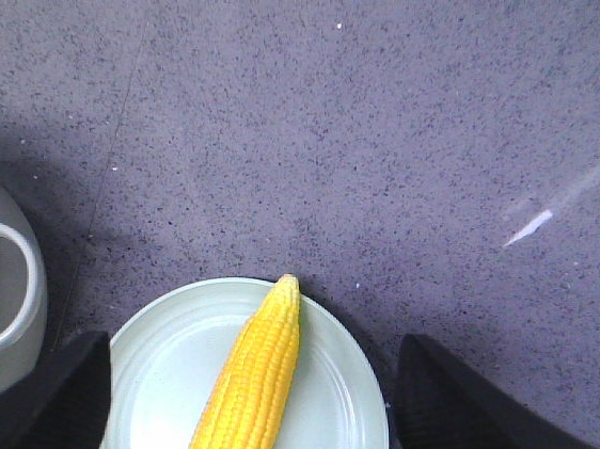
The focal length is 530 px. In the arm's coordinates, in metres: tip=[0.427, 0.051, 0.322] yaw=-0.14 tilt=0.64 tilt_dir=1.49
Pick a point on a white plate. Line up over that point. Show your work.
White plate: pixel (169, 352)
Spot straight below the gripper: (263, 379)
Offset right in the picture ≈ -0.066 m
Offset up in the picture ≈ 0.018 m
Picture right, in the arm's axes = (cos(yaw), sin(yaw)) = (cos(-0.14), sin(-0.14)) = (0.990, -0.140)
Picture up, in the arm's axes = (-sin(yaw), cos(yaw)) = (0.140, 0.990)
Move = offset right · picture right + offset up · picture up = -0.066 · (0.990, -0.140) + 0.018 · (0.140, 0.990) = (-0.063, 0.027) m
Target = tip + move = (0.427, 0.051) + (-0.063, 0.027) = (0.364, 0.078) m
Length of the move = √((-0.063)² + 0.027²) = 0.069 m
Lined up already (within 0.02 m)? 0.069 ≥ 0.02, so no
